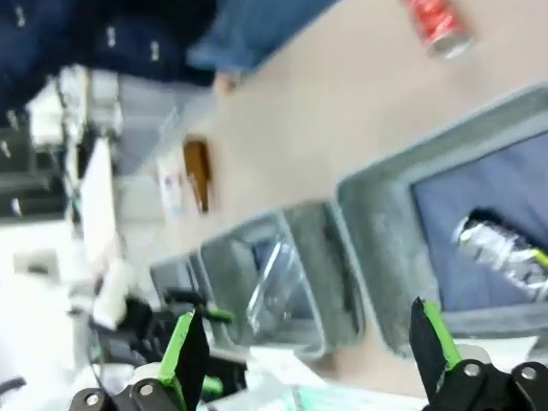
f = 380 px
**Say how far the crumpled can seen at (x=508, y=255) is from the surface at (x=407, y=261). Reply in plain English.**
My estimate is 13 centimetres.

**Depth reading at the crumpled can seen at (x=508, y=255)? Reply in plain English.**
About 33 centimetres.

**Depth to the surface at (x=515, y=284), please. Reply in plain English.**
The depth is 34 centimetres.

**Checking: how far is the surface at (x=196, y=339) from my camera right now? Reply in plain English.**
I'd estimate 14 centimetres.

